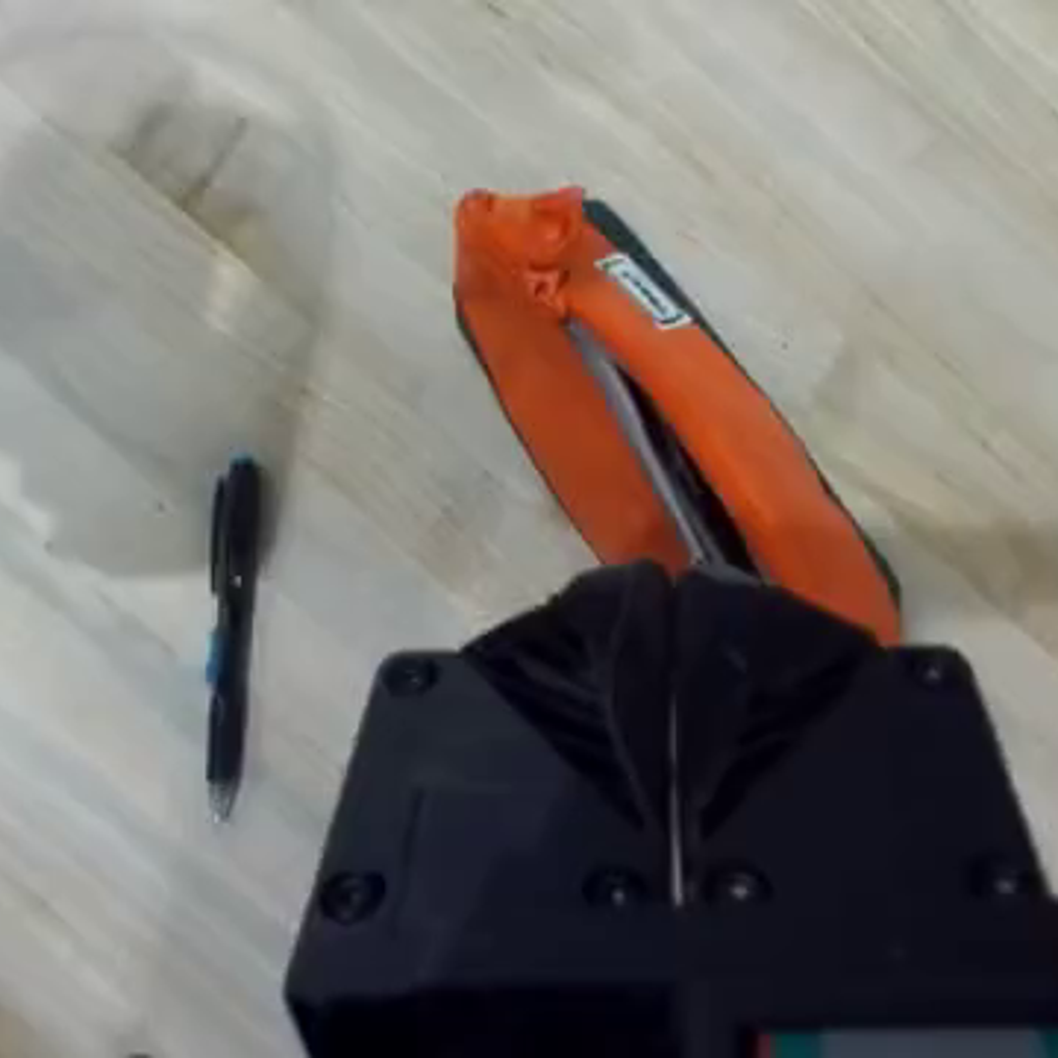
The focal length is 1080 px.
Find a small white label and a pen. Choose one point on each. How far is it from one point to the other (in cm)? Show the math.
Small white label: pixel (624, 268), depth ~ 37.1 cm
Pen: pixel (236, 489), depth ~ 42.7 cm
Gap in the image plane ~ 17.3 cm
Depth gap = 42.7 - 37.1 = 5.6 cm
Total distance = sqrt(gap in the image plane**2 + depth gap**2) = sqrt(17.3**2 + 5.6**2) = 18.2 cm
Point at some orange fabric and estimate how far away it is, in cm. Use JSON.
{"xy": [530, 248], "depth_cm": 34.1}
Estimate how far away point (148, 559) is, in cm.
43.5
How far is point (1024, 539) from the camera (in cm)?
43.2
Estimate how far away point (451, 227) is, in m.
0.439
